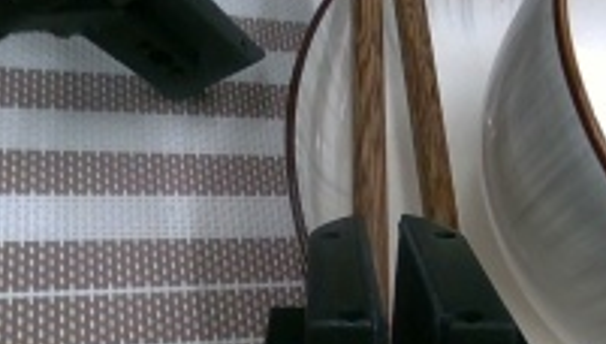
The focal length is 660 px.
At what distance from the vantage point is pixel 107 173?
152 millimetres

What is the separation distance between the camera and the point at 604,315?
10.5 cm

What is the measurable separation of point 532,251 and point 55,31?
0.309 feet

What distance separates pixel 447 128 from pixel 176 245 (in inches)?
3.12

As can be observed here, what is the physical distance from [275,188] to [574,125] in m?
0.080

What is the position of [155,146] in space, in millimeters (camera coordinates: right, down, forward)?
(-35, -6, 159)

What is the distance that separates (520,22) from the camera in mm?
123

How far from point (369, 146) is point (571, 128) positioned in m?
0.038

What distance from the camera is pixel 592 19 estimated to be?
0.143 metres

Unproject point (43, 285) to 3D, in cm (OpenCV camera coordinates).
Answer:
(-5.4, 2.4, 13.4)

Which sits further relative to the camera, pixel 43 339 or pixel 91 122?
pixel 91 122

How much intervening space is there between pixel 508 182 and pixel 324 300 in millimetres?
55

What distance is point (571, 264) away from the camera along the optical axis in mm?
107

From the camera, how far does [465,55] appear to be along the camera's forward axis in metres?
0.188

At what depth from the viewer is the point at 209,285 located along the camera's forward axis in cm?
14.5

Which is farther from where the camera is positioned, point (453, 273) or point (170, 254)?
point (170, 254)

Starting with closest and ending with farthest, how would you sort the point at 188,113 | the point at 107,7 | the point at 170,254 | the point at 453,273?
the point at 453,273 → the point at 107,7 → the point at 170,254 → the point at 188,113

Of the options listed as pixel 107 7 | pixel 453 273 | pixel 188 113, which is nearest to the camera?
pixel 453 273

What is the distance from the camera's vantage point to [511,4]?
19.7 centimetres

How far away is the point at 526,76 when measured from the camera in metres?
0.114

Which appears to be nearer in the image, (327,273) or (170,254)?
(327,273)

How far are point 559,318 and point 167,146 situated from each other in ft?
0.316

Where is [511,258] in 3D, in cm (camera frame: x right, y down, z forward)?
(4.1, 1.7, 12.7)
